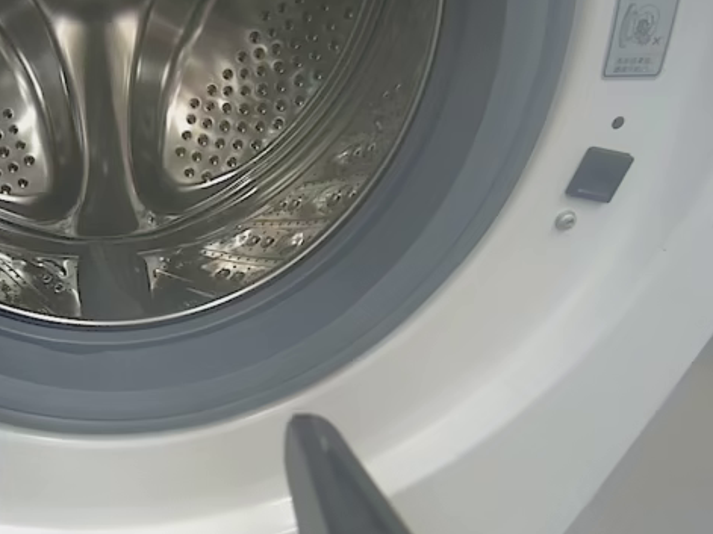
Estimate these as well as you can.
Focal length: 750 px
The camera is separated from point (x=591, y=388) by 0.399 meters.
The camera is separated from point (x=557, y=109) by 0.325 meters.
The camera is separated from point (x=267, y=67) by 0.606 meters.
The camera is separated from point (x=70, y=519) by 0.358 meters.
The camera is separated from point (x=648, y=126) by 0.341 meters.
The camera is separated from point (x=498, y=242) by 0.352 meters.
